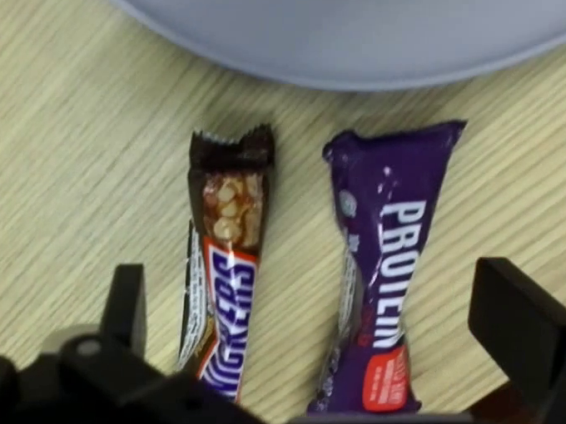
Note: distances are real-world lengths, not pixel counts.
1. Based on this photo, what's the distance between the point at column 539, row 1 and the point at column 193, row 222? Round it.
5 inches.
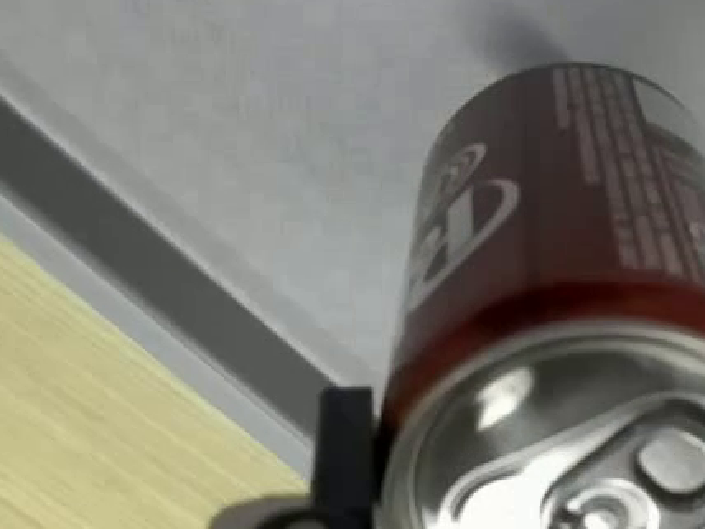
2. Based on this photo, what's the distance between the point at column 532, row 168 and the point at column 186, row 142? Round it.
5 inches.
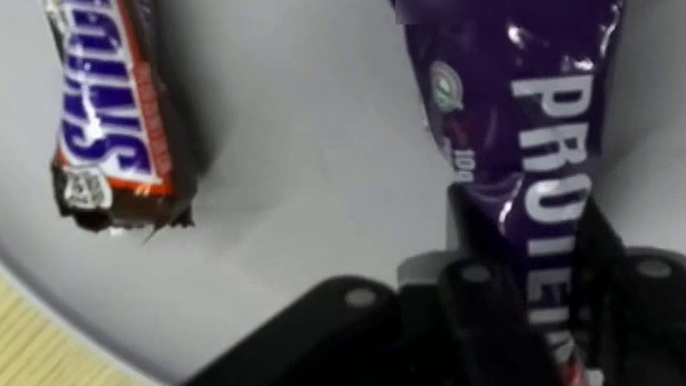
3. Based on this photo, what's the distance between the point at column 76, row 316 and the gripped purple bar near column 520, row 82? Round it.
5 inches.
